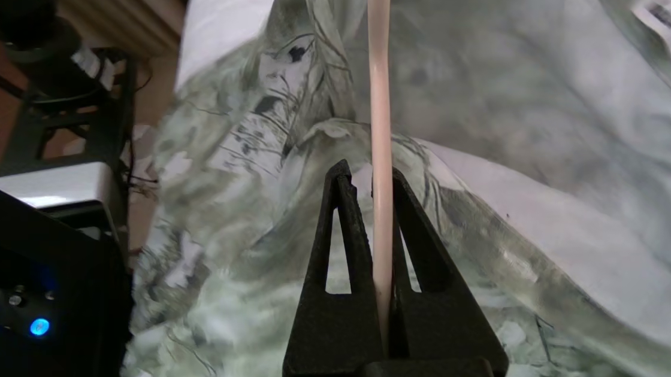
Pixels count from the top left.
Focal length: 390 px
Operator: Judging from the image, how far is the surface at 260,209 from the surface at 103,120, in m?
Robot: 0.333 m
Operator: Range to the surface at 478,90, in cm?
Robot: 26.6 cm
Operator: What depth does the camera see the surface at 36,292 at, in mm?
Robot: 337 mm
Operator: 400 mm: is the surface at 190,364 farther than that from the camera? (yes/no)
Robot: no
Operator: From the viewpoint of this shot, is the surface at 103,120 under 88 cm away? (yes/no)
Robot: yes
